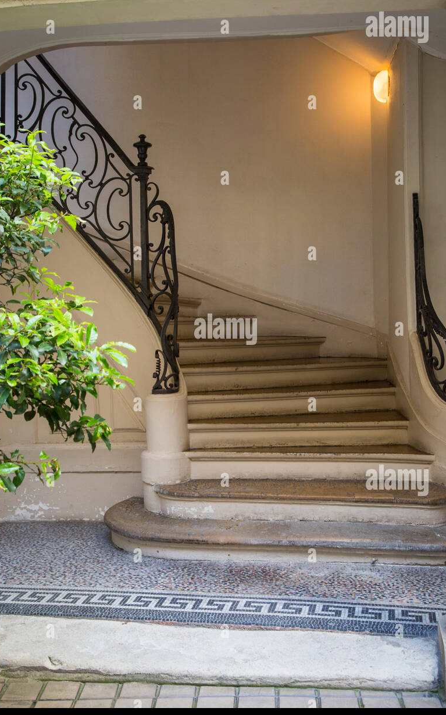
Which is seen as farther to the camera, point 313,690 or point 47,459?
point 313,690

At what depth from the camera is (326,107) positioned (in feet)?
22.7

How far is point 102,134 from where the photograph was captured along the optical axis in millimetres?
5290

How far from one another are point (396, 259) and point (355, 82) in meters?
2.12

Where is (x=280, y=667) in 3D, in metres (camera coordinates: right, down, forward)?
(0.25, 1.32, 3.12)

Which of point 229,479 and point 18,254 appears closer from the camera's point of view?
point 18,254

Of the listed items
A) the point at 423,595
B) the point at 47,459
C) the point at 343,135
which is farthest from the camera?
the point at 343,135

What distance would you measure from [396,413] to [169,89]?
12.9ft

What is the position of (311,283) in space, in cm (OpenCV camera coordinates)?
(85, -71, 699)

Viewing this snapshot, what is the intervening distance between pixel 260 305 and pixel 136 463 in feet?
7.52

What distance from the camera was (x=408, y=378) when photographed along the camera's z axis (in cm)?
537

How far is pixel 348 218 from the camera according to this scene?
22.5 ft

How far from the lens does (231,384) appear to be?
583 cm

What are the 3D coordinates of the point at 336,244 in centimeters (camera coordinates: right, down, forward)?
(108, -107, 691)

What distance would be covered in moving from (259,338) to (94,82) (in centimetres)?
313

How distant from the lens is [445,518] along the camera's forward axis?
4465mm

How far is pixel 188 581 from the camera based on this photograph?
410cm

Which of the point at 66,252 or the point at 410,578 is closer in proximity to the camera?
the point at 410,578

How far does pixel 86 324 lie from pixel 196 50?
5477mm

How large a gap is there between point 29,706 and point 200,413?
2690 millimetres

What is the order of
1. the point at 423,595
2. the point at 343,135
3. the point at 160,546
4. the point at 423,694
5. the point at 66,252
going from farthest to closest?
the point at 343,135
the point at 66,252
the point at 160,546
the point at 423,595
the point at 423,694

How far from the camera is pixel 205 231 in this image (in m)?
7.16

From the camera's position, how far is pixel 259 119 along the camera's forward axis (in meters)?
7.04
